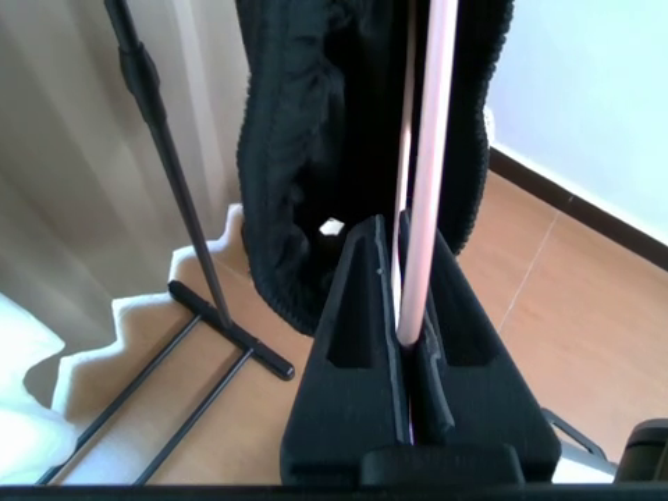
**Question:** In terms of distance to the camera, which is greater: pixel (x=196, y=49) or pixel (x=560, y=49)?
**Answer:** I think pixel (x=560, y=49).

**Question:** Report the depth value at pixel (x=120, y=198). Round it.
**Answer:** I'd estimate 0.88 meters.

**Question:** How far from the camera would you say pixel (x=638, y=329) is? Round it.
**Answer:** About 1.20 meters.

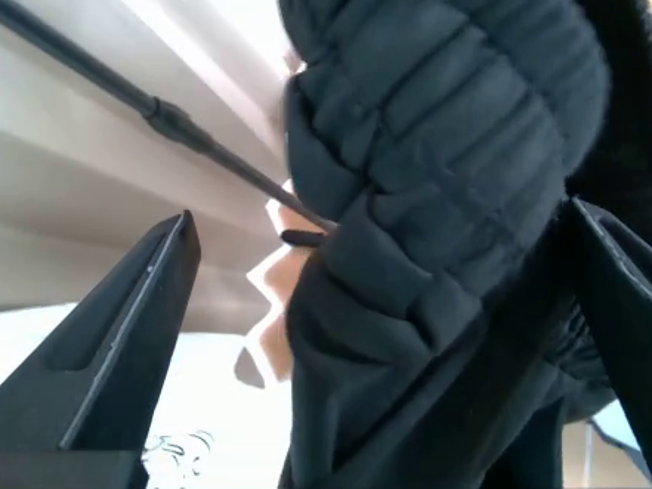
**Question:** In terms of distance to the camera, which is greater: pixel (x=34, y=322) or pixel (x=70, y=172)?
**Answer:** I think pixel (x=70, y=172).

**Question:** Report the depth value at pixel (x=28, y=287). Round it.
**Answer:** I'd estimate 0.60 meters.

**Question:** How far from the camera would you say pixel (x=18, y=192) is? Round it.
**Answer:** About 0.61 meters.

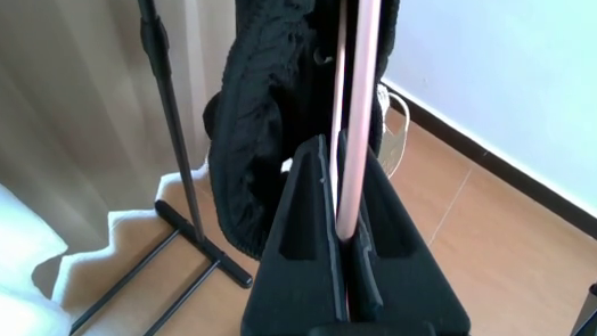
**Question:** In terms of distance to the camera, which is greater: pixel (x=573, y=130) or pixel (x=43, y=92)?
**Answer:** I think pixel (x=573, y=130).

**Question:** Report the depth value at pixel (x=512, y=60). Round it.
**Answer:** I'd estimate 1.12 meters.

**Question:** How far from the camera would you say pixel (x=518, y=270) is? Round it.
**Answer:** About 1.21 meters.

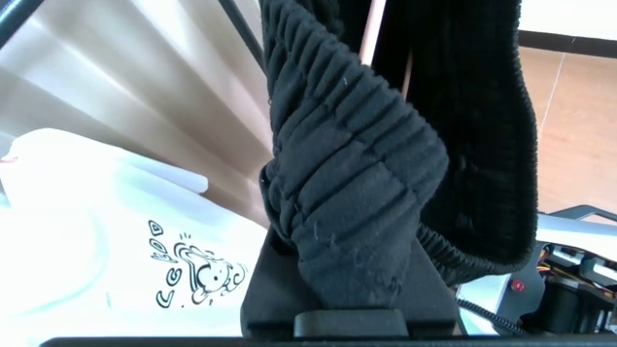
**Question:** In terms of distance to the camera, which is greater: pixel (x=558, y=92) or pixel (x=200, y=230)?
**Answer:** I think pixel (x=558, y=92).

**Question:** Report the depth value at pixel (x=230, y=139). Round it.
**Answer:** I'd estimate 0.90 meters.

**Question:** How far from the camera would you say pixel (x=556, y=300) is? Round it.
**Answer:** About 0.84 meters.

